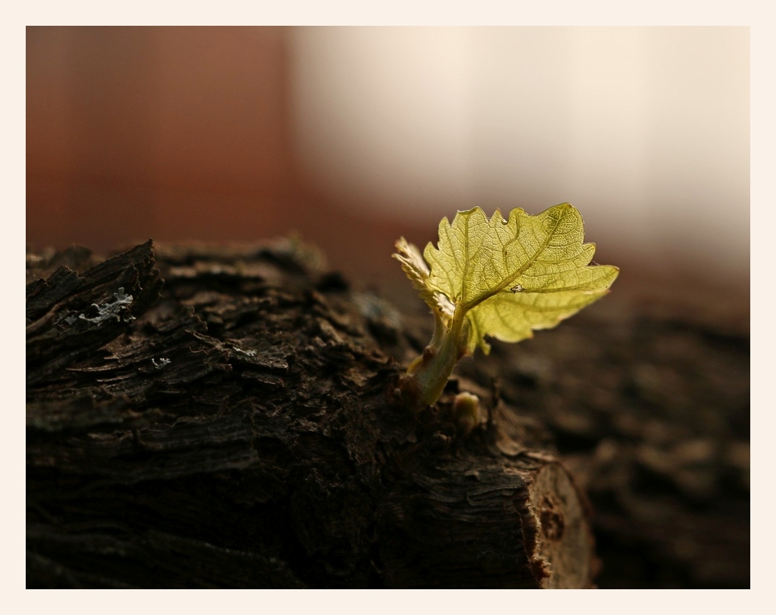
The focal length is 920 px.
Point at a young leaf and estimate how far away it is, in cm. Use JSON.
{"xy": [500, 280], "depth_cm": 16.4}
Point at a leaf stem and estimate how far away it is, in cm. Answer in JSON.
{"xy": [439, 357], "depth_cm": 16.5}
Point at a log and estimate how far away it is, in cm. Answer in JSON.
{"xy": [267, 438], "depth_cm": 15.8}
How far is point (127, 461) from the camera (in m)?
0.150
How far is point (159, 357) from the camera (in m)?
0.164
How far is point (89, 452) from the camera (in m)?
0.148
